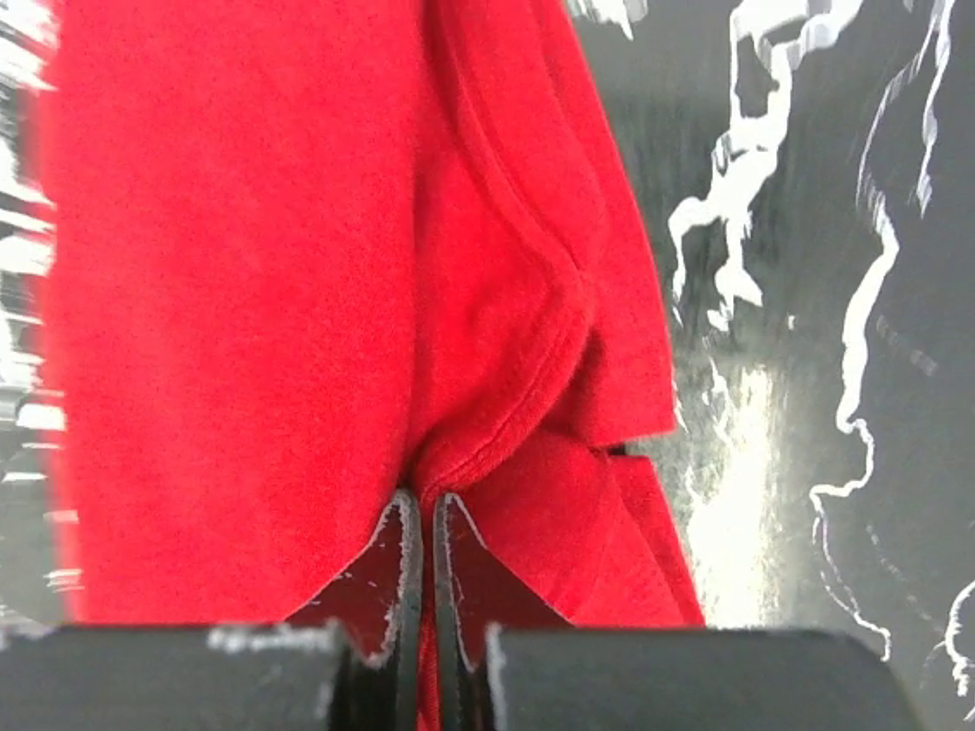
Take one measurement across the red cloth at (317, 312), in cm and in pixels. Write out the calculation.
Physical span ≈ 16.9 cm
Endpoints: (44, 312), (661, 312)
Span in pixels = 661 − 44 = 617 px
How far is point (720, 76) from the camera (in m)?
0.176
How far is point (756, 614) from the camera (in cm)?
20.7
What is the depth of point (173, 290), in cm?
17.5
